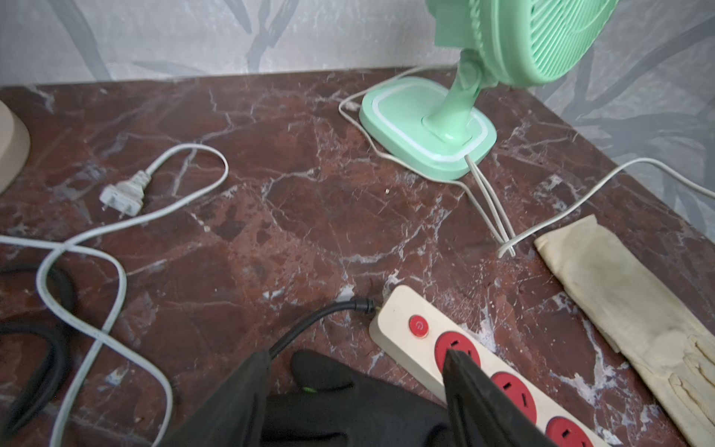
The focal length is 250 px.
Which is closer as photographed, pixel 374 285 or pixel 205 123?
pixel 374 285

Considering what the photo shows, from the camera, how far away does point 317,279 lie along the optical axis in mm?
238

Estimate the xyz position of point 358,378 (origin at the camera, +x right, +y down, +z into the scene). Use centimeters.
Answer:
(0.2, 11.0, 18.9)

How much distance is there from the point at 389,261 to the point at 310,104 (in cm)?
26.3

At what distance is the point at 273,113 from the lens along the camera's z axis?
35.9 cm

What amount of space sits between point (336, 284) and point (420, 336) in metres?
0.09

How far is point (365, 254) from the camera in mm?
262

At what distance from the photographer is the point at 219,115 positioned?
0.34 m

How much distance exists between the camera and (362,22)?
454 mm

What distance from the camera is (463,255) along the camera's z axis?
0.28 m

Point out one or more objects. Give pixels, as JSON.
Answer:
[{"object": "black cord", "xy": [321, 315]}]

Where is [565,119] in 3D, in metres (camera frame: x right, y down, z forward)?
(0.476, -0.218, 0.569)

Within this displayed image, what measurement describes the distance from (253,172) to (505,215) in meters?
0.32

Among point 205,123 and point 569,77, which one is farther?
point 569,77

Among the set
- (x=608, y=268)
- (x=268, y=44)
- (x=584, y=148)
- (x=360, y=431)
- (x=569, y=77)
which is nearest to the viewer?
(x=360, y=431)

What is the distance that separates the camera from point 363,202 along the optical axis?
30.0 cm

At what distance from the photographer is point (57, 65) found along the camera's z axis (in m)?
0.33

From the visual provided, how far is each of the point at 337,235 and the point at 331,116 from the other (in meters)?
0.20
